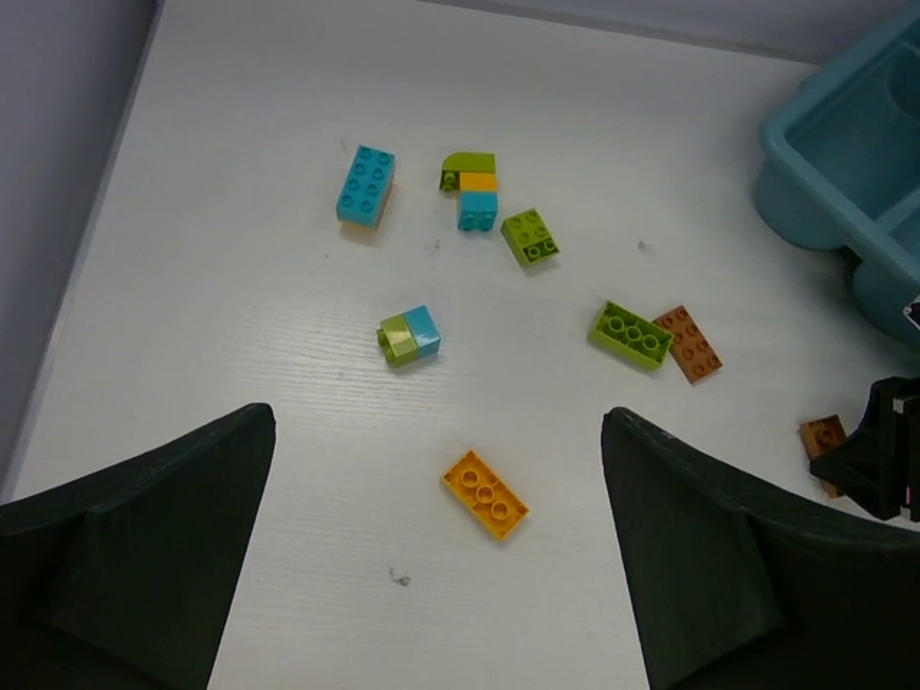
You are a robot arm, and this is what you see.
If a sideways scanning beam hits the cyan brick at pixel (368, 180) after the lime green brick at pixel (621, 331), is it travelling toward the right or left?
Left.
Sorting by position in the frame with the highest in the image listed first, which of the yellow-orange lego at pixel (480, 489) or the lime green brick at pixel (621, 331) comes first?
The lime green brick.
From the camera's view, does putting your hand on the right side of the lime green brick at pixel (621, 331) and pushing move the lime green brick at pixel (621, 331) toward the cyan brick at pixel (368, 180)?
Yes.
